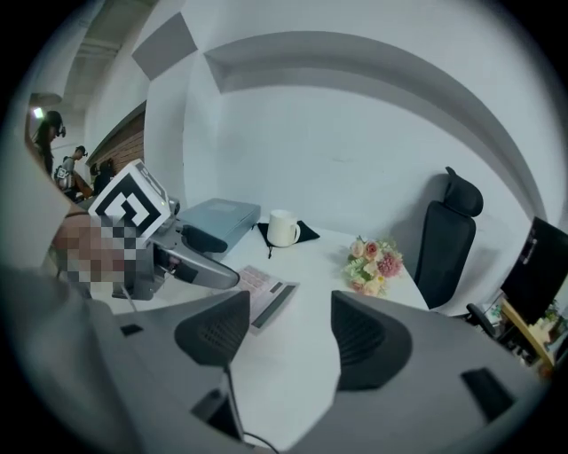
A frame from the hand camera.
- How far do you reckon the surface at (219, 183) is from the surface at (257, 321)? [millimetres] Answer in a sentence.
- The estimated distance from the surface at (257, 321) to the surface at (219, 183) is 655 millimetres.
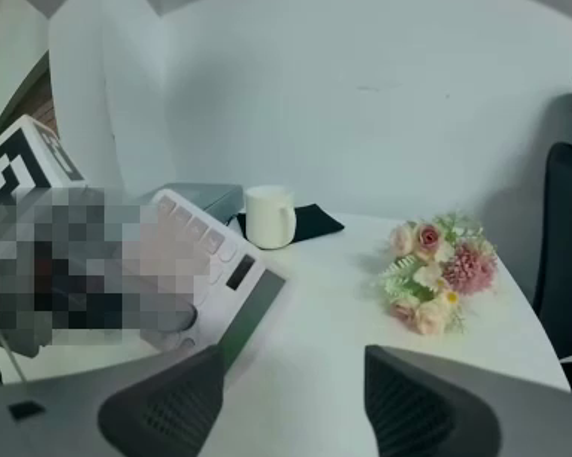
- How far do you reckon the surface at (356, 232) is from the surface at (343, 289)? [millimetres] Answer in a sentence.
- The estimated distance from the surface at (343, 289) to the surface at (356, 232) is 175 millimetres.
